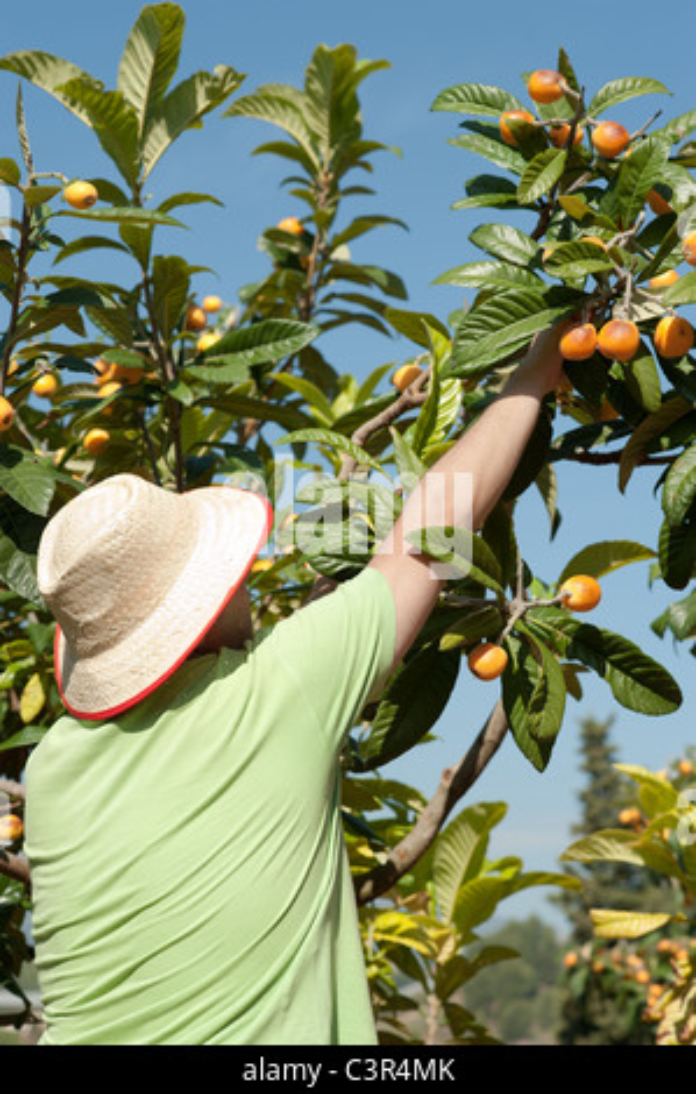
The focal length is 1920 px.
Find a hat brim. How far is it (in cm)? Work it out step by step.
Position in the image: (178, 613)
Opposite edges: (80, 718), (264, 499)
Size in pixels = sqrt((264 - 80)**2 + (718 - 499)**2) = 286 px
True size ~ 36.3 cm
Distance from the camera = focal length * true size / size in pixels = 1920 * 36.3 / 286 = 243.7 cm
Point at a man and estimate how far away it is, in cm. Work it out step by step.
Position in the image: (222, 757)
Opposite edges: (124, 1043), (550, 331)
Size in pixels = sqrt((550 - 124)**2 + (1043 - 331)**2) = 830 px
True size ~ 103.0 cm
Distance from the camera = focal length * true size / size in pixels = 1920 * 103.0 / 830 = 238.3 cm
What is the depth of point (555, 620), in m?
3.256
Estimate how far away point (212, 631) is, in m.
2.478
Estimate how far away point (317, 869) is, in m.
2.384
